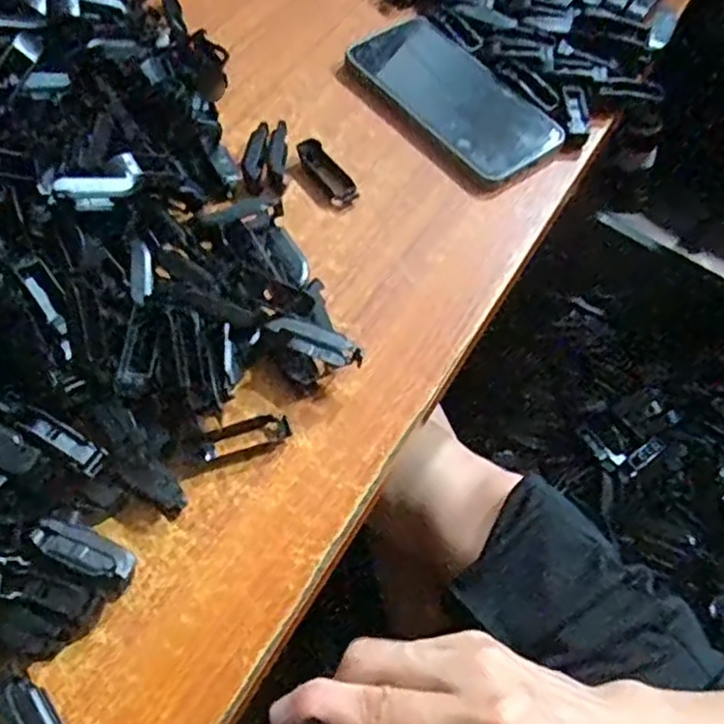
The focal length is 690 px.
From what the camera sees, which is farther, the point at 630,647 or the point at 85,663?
the point at 630,647

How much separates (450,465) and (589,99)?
281 mm

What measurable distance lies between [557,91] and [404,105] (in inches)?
4.29

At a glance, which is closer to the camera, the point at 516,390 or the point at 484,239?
the point at 484,239

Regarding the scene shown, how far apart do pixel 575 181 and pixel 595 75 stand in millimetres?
98

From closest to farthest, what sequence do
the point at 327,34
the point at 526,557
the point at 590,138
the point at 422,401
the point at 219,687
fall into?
the point at 219,687 < the point at 422,401 < the point at 526,557 < the point at 590,138 < the point at 327,34

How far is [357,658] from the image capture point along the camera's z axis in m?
0.241

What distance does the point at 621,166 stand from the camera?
116.4 cm

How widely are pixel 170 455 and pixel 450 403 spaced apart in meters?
0.488

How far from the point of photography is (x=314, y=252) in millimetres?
436

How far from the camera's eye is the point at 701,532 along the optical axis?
28.35 inches

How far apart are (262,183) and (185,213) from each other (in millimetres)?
58

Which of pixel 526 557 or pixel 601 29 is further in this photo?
pixel 601 29

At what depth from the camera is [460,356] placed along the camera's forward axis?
0.397m

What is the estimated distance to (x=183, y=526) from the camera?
0.338 m

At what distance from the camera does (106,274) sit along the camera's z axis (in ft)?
1.181

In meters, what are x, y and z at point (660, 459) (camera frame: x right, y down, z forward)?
(0.330, 0.108, 0.760)

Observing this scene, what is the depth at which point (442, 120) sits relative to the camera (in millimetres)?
484

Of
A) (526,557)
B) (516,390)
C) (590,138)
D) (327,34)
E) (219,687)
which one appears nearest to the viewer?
(219,687)

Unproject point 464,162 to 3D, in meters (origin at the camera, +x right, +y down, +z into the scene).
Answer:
(0.070, -0.135, 0.469)

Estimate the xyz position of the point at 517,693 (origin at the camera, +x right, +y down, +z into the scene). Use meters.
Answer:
(0.051, 0.109, 0.224)

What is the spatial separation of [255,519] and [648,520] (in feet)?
1.753

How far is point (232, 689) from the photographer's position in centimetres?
30.3
